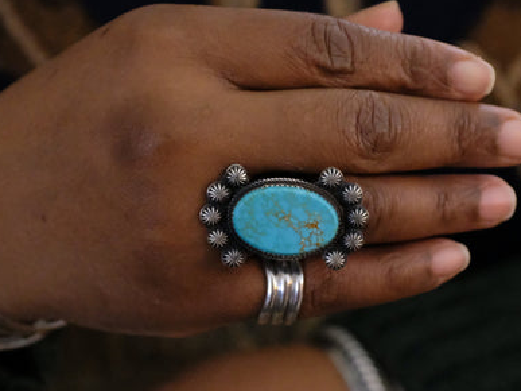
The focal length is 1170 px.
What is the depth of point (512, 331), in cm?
41.2
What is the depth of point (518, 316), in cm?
41.5
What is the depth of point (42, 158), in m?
0.30
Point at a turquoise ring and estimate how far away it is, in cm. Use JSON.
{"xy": [284, 217], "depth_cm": 29.2}
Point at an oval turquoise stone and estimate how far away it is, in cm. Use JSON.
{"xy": [284, 220], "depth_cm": 29.2}
